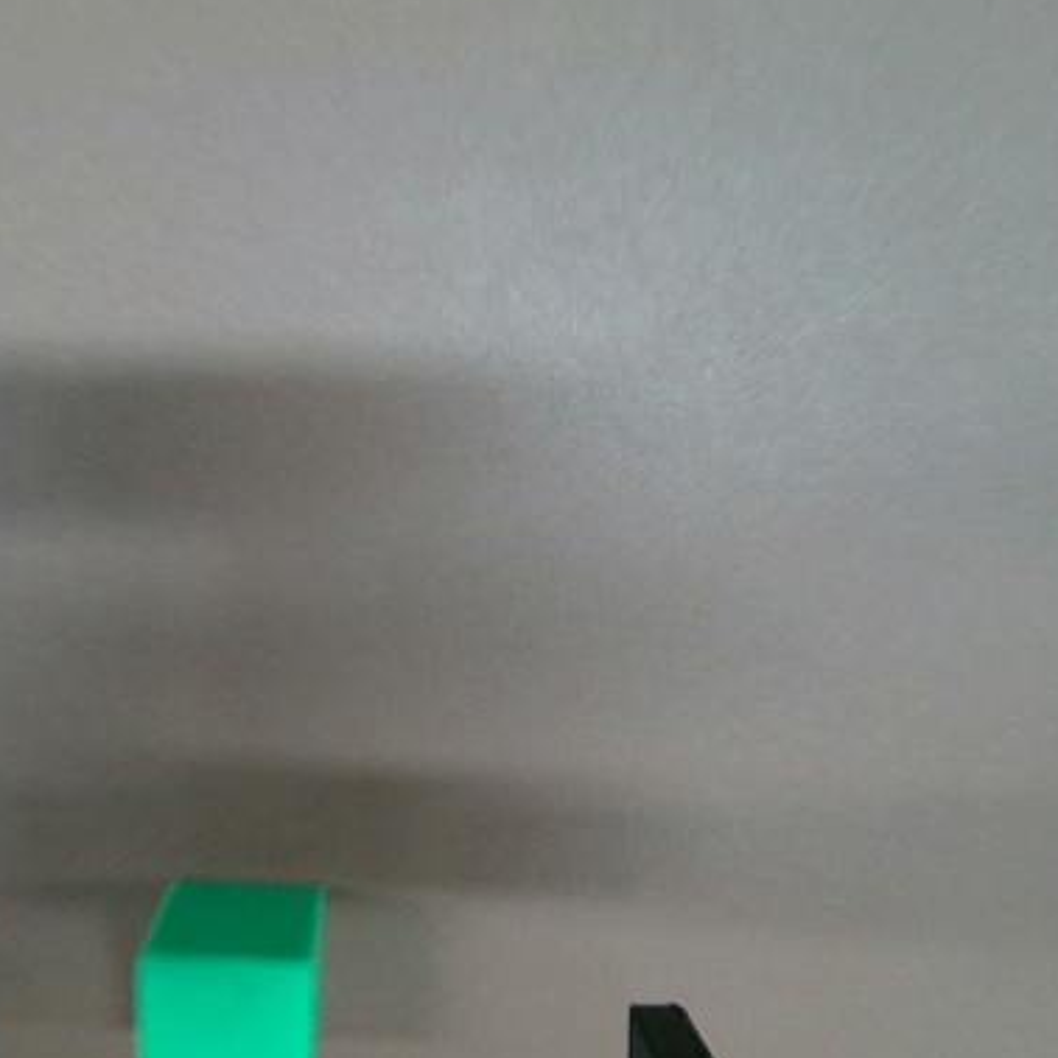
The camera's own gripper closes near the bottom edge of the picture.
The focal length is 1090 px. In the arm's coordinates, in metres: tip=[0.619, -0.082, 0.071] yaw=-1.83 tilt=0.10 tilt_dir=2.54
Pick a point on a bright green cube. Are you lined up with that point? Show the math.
Bright green cube: pixel (236, 950)
Going straight down, the gripper lands at: (340, 835)
Gap right in the image: about -0.019 m
Gap up in the image: about -0.013 m
Image right, in the arm's axes = (cos(yaw), sin(yaw)) = (cos(-1.83), sin(-1.83)) = (-0.256, -0.967)
Image up, in the arm's axes = (-sin(yaw), cos(yaw)) = (0.967, -0.256)
Move = gap right * image right + gap up * image up = -0.019 * (-0.256, -0.967) + (-0.013) * (0.967, -0.256) = (-0.008, 0.022) m
Target = tip + move = (0.619, -0.082) + (-0.008, 0.022) = (0.611, -0.060) m
Distance to move = sqrt((-0.008)^2 + 0.022^2) = 0.023 m
Lined up (within 0.02 m)? 0.023 >= 0.02, so no
